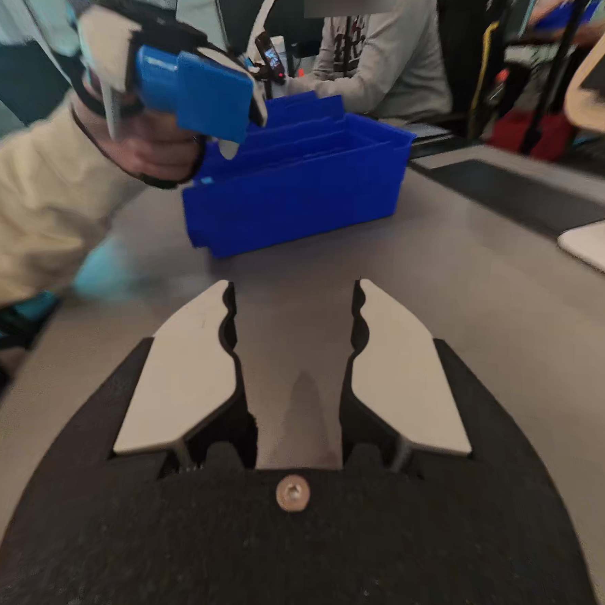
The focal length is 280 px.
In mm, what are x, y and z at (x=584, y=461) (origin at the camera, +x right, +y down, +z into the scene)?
(165, 93, 165)

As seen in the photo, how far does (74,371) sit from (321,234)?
0.32m

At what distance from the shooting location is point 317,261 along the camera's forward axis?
13.59 inches

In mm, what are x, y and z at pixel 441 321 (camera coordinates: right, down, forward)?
(126, 17, 253)

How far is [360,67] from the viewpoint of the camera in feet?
2.97

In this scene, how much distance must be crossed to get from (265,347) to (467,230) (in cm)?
29.4

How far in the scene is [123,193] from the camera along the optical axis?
12.05 inches

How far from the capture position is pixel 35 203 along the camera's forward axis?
0.918 ft

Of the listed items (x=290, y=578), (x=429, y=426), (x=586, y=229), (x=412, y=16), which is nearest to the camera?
(x=290, y=578)

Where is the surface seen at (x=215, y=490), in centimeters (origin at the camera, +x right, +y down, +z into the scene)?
(-1.6, 3.4, 4.9)

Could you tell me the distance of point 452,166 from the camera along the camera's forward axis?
51.0cm

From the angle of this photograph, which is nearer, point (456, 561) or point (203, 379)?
point (456, 561)

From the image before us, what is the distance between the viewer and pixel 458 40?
1055 mm

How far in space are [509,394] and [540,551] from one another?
187 mm

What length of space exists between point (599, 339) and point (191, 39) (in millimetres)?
385

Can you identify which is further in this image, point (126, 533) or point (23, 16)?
point (23, 16)

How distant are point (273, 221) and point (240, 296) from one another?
0.11 meters

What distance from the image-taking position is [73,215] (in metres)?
0.30

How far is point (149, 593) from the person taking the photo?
38 millimetres

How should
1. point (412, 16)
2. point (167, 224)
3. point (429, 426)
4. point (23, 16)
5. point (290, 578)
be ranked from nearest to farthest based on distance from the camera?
point (290, 578) → point (429, 426) → point (167, 224) → point (412, 16) → point (23, 16)

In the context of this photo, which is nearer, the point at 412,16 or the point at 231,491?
the point at 231,491

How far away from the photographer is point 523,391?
199 mm

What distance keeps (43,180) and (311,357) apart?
327 mm
